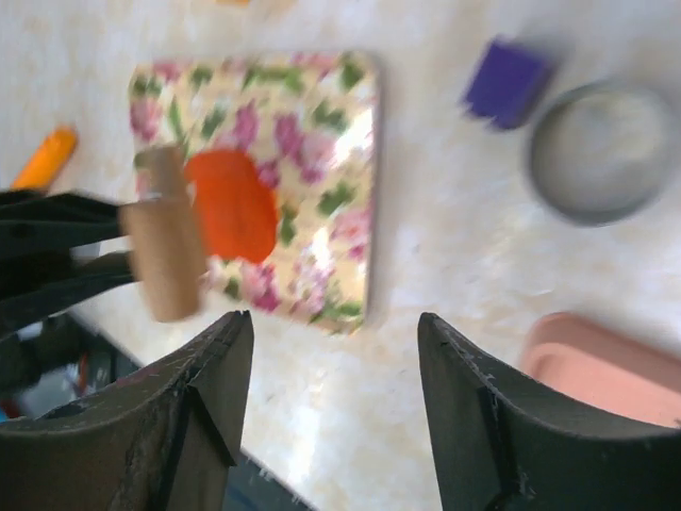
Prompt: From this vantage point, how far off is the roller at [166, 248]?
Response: 0.217 m

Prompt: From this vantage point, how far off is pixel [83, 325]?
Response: 0.676 m

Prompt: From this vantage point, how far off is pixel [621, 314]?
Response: 0.267 m

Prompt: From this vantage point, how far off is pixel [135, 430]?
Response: 0.065 m

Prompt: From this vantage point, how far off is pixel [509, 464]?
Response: 0.068 m

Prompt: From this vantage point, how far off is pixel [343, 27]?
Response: 0.333 m

